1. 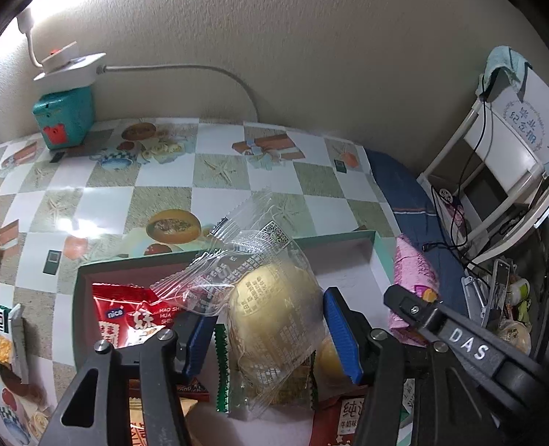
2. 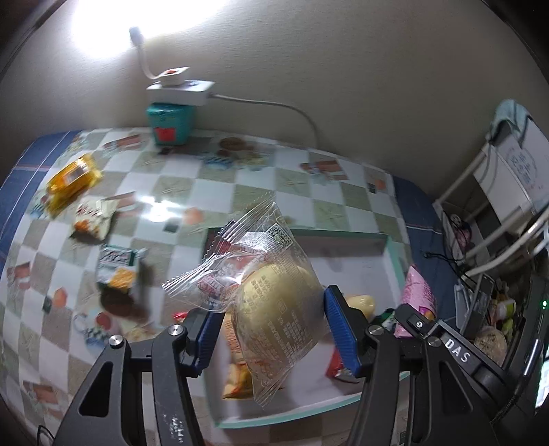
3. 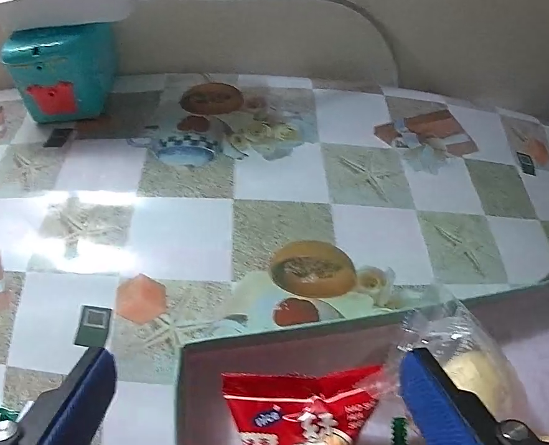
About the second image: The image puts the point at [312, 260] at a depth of 29.2 centimetres.
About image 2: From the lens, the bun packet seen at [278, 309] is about 9.2 centimetres away.
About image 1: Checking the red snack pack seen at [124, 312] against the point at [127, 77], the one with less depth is the red snack pack seen at [124, 312].
